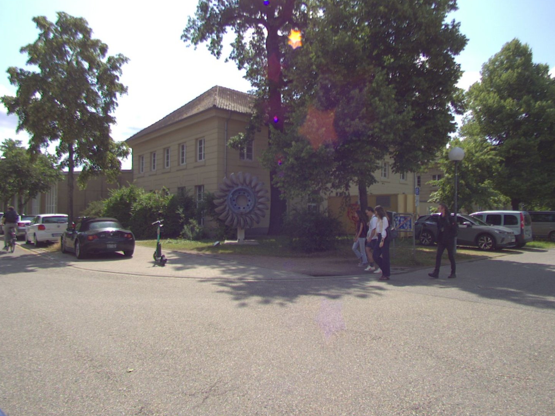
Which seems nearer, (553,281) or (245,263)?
(553,281)

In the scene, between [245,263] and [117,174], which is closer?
[245,263]

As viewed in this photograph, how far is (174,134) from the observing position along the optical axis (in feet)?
93.7

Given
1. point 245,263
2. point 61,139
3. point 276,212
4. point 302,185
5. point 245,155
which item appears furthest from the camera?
point 245,155

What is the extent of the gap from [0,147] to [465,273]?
1151 inches

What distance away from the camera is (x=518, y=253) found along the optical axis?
619 inches

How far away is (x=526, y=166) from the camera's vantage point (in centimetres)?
2729

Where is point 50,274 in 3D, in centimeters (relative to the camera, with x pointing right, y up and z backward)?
(-542, -154, -919)

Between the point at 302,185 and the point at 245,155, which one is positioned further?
the point at 245,155

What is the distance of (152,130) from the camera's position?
1189 inches

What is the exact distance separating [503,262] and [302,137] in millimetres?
7829

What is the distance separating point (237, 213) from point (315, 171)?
4.98 meters

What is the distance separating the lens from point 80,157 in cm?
1543

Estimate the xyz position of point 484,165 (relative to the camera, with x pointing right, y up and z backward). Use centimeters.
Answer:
(1286, 255, -2371)

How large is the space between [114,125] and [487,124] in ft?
84.4

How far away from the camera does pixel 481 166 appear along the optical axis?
23.7 metres

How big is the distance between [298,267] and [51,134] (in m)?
11.1

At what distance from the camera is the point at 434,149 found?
56.6 ft

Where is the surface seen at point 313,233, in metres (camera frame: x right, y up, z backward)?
(1.30, -0.92, -13.91)

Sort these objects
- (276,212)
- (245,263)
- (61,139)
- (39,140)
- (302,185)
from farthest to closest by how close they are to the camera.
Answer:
(276,212) > (61,139) > (39,140) > (302,185) > (245,263)

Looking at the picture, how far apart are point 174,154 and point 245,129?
6482 millimetres

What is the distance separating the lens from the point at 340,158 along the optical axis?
1596cm

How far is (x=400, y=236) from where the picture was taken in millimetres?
8867
